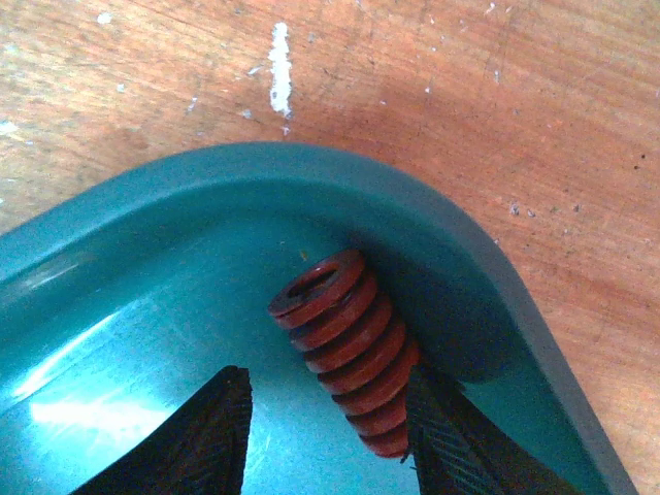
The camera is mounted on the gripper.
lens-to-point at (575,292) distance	15cm
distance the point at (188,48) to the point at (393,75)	6cm
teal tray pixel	(135,197)
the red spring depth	10cm
